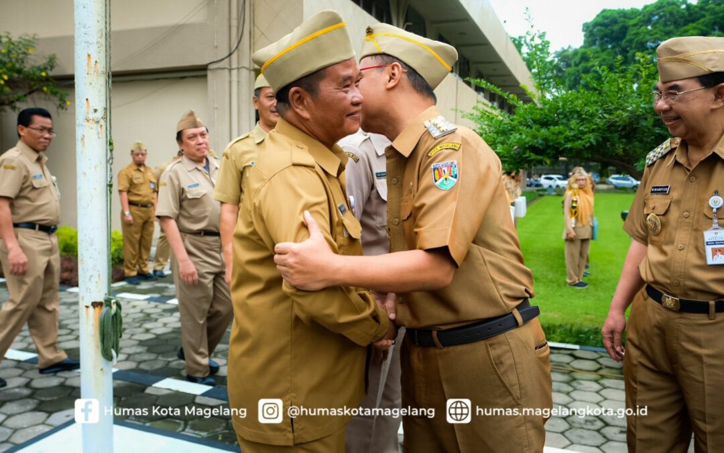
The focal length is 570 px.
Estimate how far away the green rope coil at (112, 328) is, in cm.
243.2
